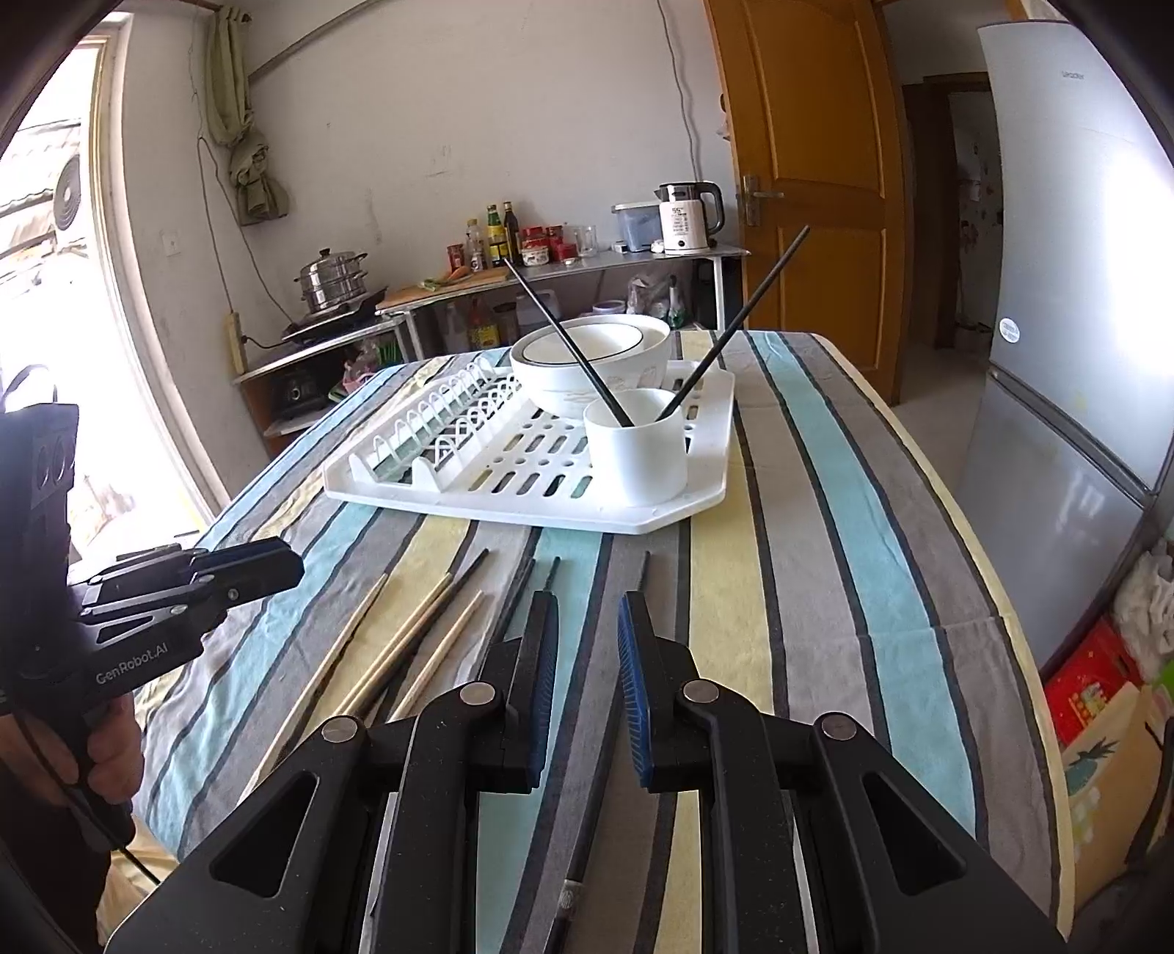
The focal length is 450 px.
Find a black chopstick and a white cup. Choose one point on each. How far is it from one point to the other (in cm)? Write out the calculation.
Black chopstick: at (695, 379), depth ≈ 28.0 cm
White cup: at (637, 465), depth ≈ 28.9 cm
Difference in the image plane ≈ 6.7 cm
Depth difference = 28.9 − 28.0 = 0.9 cm
Straight-line distance = √(difference in the image plane² + depth difference²) = √(6.7² + 0.9²) = 6.8 cm
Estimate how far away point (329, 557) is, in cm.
32.8
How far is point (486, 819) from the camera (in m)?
0.16
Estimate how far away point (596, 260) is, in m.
1.36
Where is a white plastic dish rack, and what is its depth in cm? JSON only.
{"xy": [475, 452], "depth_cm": 40.6}
